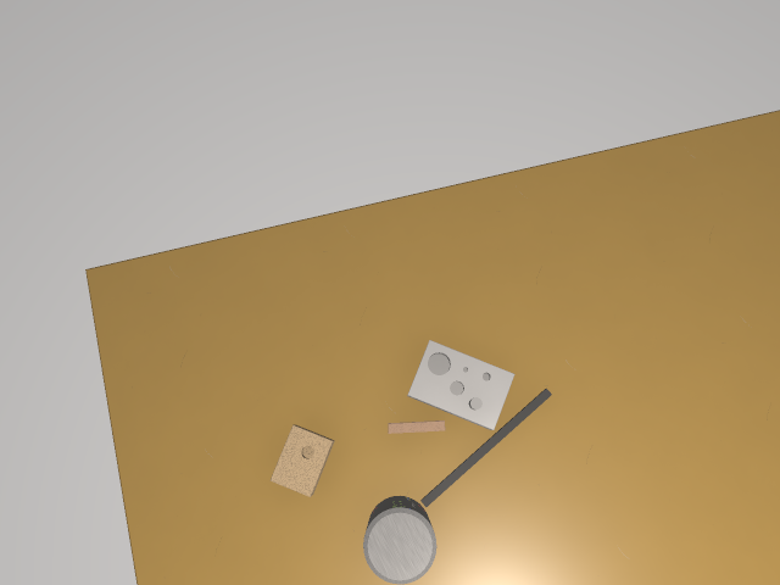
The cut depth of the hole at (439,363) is 15 millimetres.
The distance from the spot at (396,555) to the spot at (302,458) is 156 millimetres.
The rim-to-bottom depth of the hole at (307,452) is 10 millimetres.
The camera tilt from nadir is 11 deg.
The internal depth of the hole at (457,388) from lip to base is 10 millimetres.
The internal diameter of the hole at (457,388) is 15 millimetres.
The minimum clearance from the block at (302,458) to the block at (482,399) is 92 millimetres.
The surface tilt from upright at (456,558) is 90 deg.
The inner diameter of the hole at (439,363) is 24 millimetres.
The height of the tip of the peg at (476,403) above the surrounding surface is 16 millimetres.
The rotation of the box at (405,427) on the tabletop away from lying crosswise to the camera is 3 deg.
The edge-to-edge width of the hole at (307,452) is 13 millimetres.
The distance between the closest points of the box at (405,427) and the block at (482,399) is 10 millimetres.
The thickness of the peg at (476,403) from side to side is 12 millimetres.
